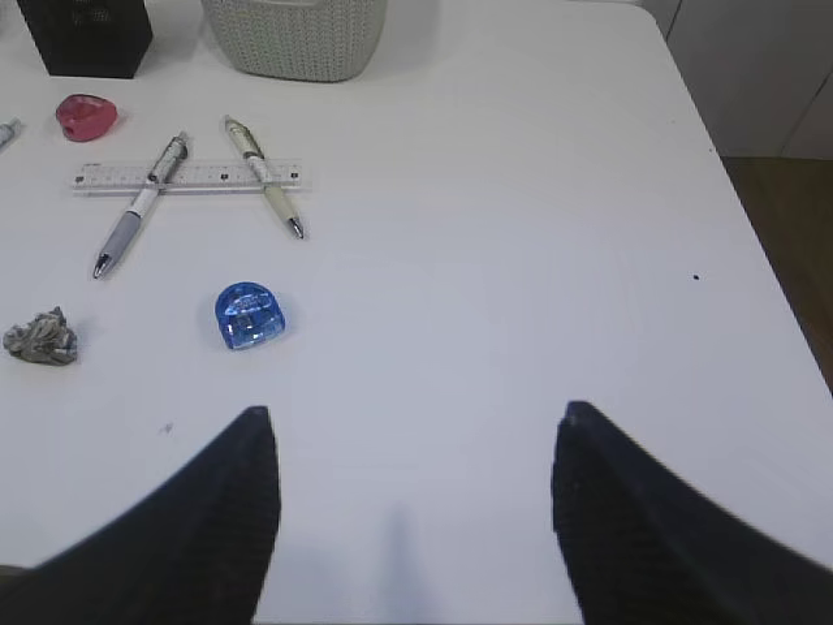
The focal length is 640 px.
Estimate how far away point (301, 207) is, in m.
0.463
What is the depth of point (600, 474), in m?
0.094
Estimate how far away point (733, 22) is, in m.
1.357
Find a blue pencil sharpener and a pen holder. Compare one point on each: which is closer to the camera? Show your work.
Blue pencil sharpener: at (250, 318), depth ≈ 38.0 cm
Pen holder: at (85, 38), depth ≈ 52.2 cm
Depths: 38.0 < 52.2
Closer to the camera: blue pencil sharpener
